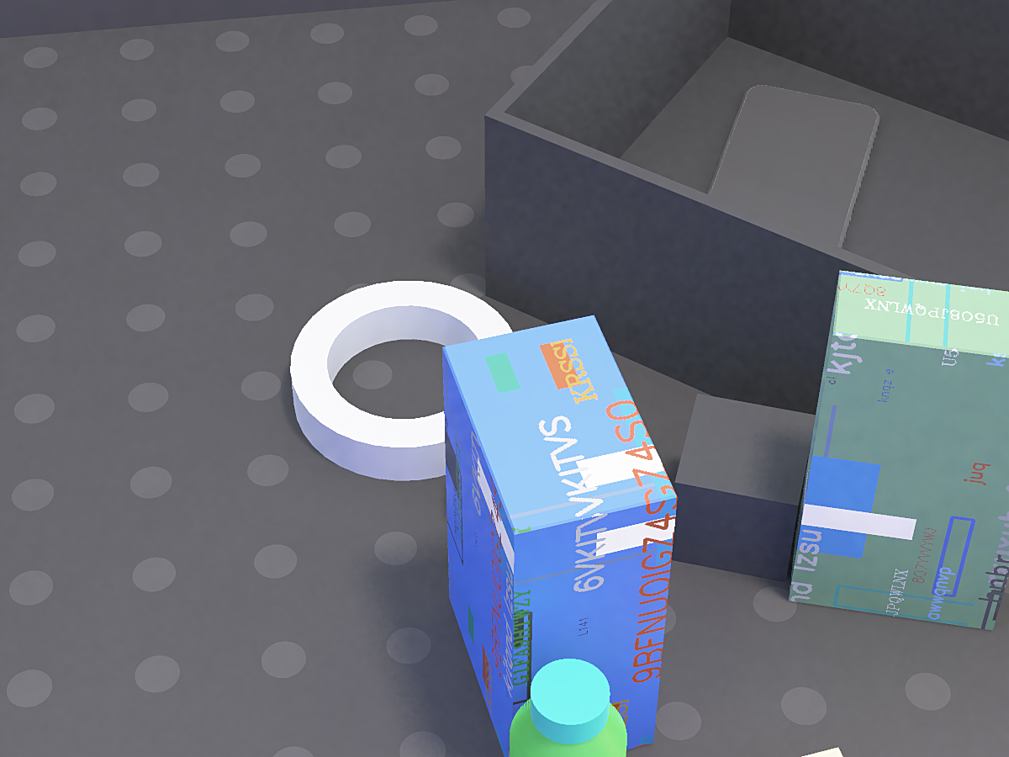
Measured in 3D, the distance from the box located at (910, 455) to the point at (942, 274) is 24.8 cm.
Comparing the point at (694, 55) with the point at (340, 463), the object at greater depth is the point at (694, 55).
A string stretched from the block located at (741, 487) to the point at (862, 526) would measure 5.6 cm.
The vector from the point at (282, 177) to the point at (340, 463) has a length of 21.1 cm.
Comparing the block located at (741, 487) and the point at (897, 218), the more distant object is the point at (897, 218).
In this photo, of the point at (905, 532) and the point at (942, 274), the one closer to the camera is the point at (905, 532).
